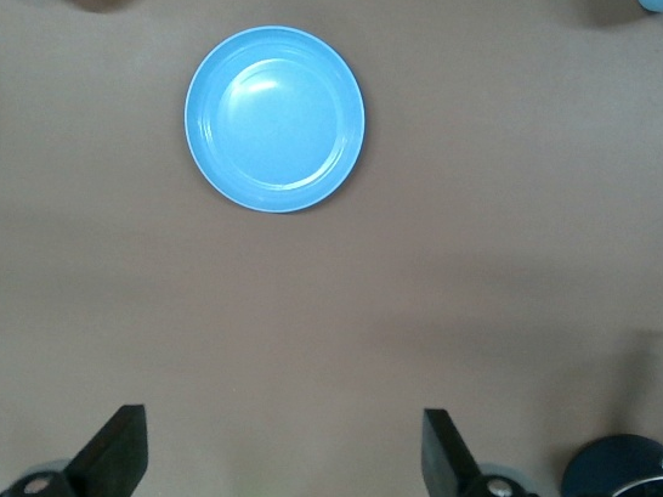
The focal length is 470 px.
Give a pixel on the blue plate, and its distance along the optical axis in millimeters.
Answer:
(275,119), 534 millimeters

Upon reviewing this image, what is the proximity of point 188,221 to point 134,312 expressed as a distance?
0.14 metres

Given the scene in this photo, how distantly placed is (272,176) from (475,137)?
0.777ft

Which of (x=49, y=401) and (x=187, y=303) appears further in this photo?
(x=49, y=401)

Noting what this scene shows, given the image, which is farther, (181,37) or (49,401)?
(49,401)

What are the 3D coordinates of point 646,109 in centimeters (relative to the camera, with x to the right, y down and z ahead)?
(35.1, -15.5, 52.8)

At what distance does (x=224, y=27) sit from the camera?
516 mm

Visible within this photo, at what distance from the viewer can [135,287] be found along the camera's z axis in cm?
59.0

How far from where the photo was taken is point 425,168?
54.8 cm

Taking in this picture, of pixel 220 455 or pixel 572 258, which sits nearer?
pixel 572 258

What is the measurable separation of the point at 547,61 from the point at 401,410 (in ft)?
1.49

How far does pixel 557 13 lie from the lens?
1.662 ft

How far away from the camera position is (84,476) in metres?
0.11

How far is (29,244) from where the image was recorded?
1.900 ft

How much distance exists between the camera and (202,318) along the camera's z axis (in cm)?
59.8

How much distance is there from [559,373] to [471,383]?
4.38 inches

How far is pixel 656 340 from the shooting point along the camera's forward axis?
1.944ft

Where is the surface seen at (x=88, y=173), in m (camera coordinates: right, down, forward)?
(-0.294, -0.091, 0.557)
